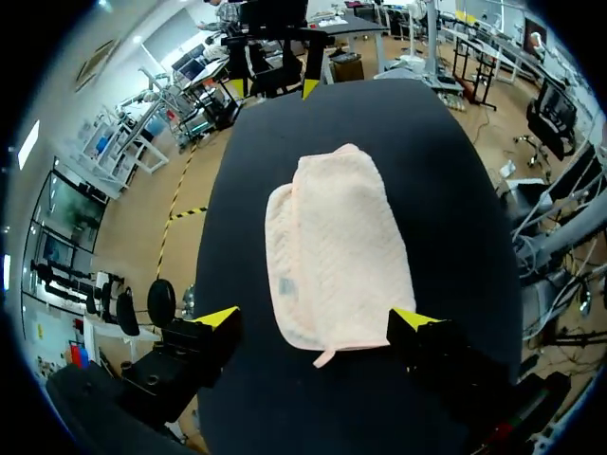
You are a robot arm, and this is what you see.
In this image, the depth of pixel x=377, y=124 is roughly 41.4cm.
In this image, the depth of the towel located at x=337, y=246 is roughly 31.4cm.
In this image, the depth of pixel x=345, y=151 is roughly 35.5cm.
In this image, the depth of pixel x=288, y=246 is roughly 35.3cm.
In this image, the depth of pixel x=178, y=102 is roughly 161.6cm.
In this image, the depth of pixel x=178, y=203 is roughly 163.1cm.
